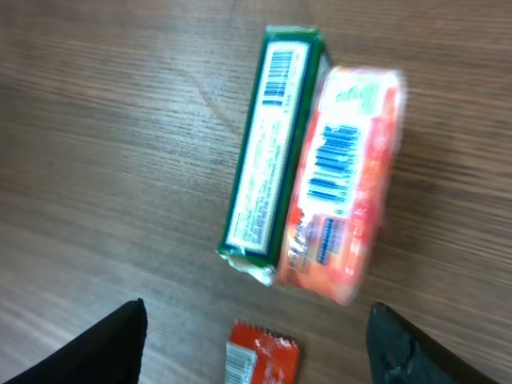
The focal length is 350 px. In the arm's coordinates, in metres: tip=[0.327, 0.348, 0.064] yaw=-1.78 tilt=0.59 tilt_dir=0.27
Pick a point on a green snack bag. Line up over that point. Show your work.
Green snack bag: pixel (293, 67)
Where the gripper would land: (301, 278)
Offset right in the picture ~ 0.004 m
Offset up in the picture ~ 0.087 m
Picture right, in the arm's axes = (cos(yaw), sin(yaw)) = (cos(-1.78), sin(-1.78)) = (-0.208, -0.978)
Picture up, in the arm's axes = (-sin(yaw), cos(yaw)) = (0.978, -0.208)
Move = offset right * picture right + offset up * picture up = 0.004 * (-0.208, -0.978) + 0.087 * (0.978, -0.208) = (0.084, -0.022) m
New position = tip + move = (0.327, 0.348) + (0.084, -0.022) = (0.411, 0.326) m
Distance to move = sqrt(0.084**2 + (-0.022)**2) = 0.087 m
Lined up to begin with (within 0.02 m)? 0.087 >= 0.02, so no
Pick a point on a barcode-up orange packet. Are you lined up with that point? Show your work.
Barcode-up orange packet: pixel (352, 139)
Where the gripper would land: (301, 278)
Offset right in the picture ~ 0.026 m
Offset up in the picture ~ 0.052 m
Picture right, in the arm's axes = (cos(yaw), sin(yaw)) = (cos(-1.78), sin(-1.78)) = (-0.208, -0.978)
Picture up, in the arm's axes = (-sin(yaw), cos(yaw)) = (0.978, -0.208)
Move = offset right * picture right + offset up * picture up = 0.026 * (-0.208, -0.978) + 0.052 * (0.978, -0.208) = (0.045, -0.036) m
New position = tip + move = (0.327, 0.348) + (0.045, -0.036) = (0.372, 0.312) m
Distance to move = sqrt(0.045**2 + (-0.036)**2) = 0.058 m
Lined up (within 0.02 m)? 0.058 >= 0.02, so no
